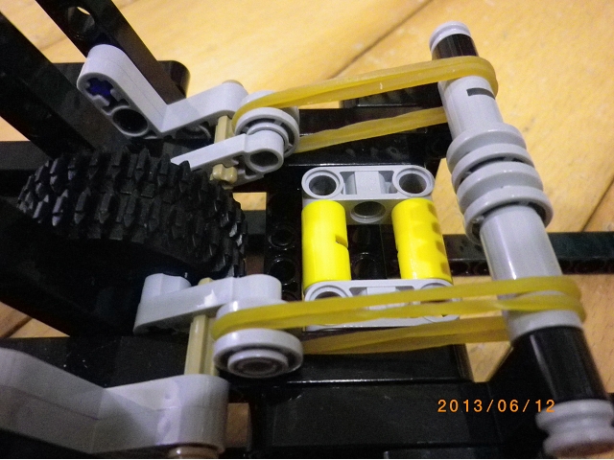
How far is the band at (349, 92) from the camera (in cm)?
8.6
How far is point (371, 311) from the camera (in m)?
0.059
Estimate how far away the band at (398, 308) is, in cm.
6.1
